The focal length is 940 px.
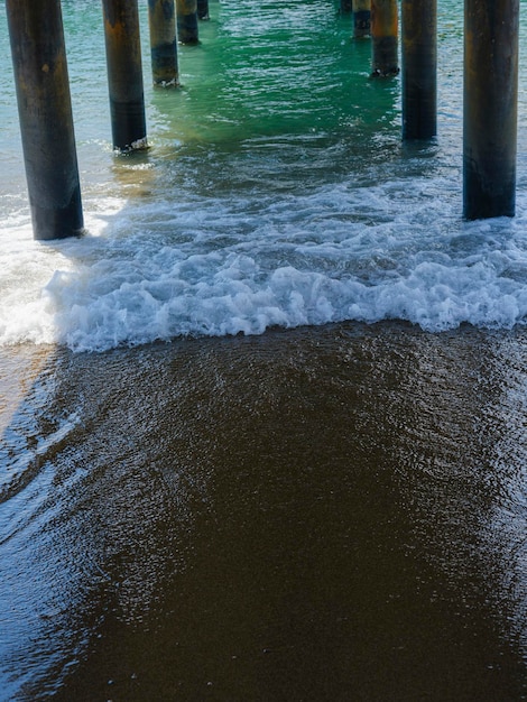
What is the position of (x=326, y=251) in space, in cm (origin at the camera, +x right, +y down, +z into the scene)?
(47, -73, 689)

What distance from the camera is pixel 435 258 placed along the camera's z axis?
664 centimetres

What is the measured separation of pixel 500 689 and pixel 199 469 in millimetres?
1741

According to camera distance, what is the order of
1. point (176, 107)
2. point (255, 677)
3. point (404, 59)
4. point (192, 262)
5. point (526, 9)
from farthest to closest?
point (526, 9) > point (176, 107) > point (404, 59) > point (192, 262) > point (255, 677)

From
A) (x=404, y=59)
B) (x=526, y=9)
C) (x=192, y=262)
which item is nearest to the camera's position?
(x=192, y=262)

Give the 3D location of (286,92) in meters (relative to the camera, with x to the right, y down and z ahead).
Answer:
(0.34, -3.85, 13.96)

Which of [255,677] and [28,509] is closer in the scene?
[255,677]

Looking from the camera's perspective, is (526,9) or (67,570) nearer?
(67,570)

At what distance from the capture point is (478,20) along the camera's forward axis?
21.6 feet

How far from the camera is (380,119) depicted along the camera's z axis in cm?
1159

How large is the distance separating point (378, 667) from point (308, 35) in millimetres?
18518

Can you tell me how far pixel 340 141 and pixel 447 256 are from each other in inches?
167

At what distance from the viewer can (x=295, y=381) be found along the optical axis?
491cm

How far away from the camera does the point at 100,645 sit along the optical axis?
3047mm

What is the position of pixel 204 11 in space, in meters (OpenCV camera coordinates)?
(-1.43, -8.23, 22.75)

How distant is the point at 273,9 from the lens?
24094 mm

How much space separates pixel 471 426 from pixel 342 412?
2.03 feet

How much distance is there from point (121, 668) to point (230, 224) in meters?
5.21

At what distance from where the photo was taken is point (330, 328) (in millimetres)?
5625

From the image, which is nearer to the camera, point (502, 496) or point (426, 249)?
point (502, 496)

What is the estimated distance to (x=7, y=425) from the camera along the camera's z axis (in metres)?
4.57

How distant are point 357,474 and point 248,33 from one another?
718 inches

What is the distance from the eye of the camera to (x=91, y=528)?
147 inches
